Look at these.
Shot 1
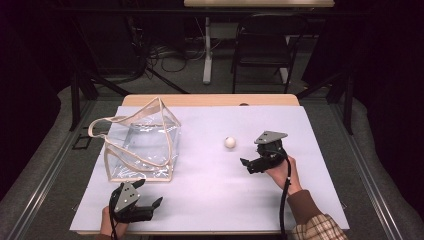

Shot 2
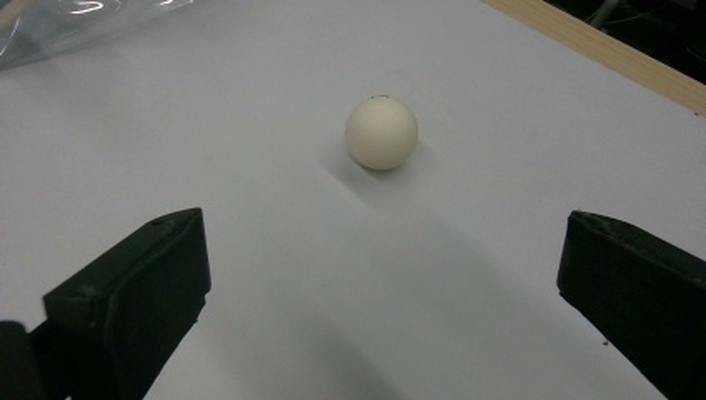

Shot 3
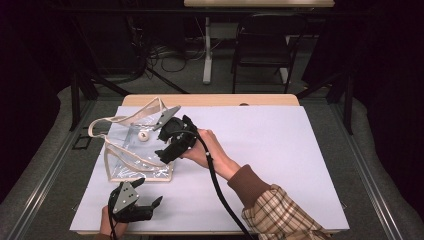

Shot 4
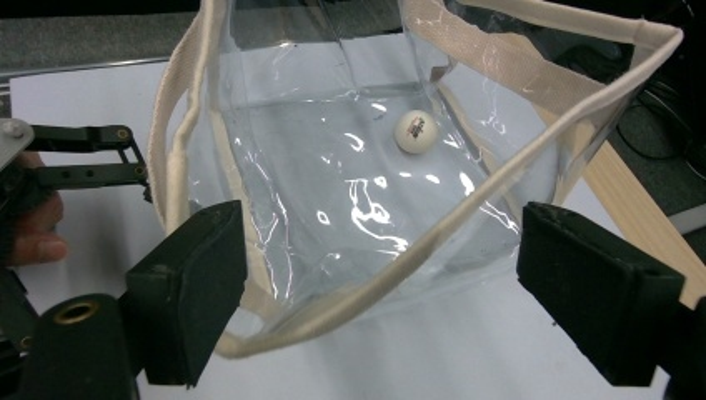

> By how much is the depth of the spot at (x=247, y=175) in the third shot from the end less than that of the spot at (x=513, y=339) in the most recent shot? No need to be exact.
9 cm
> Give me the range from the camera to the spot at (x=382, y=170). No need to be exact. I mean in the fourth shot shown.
about 34 cm
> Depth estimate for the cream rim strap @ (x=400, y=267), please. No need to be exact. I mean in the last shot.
about 12 cm
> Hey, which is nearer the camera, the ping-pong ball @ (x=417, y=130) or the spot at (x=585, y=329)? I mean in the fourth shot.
the spot at (x=585, y=329)
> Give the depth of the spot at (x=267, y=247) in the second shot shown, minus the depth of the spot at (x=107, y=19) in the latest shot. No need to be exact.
-94 cm
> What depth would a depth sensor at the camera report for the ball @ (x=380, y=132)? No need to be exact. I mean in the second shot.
about 19 cm
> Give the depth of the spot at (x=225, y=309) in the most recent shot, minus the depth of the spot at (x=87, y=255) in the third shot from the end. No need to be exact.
-9 cm
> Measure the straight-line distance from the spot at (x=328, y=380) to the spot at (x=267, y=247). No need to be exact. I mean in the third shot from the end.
about 7 cm
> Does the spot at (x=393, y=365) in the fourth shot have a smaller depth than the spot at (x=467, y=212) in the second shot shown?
no
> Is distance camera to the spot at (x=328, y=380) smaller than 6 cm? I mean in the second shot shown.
no
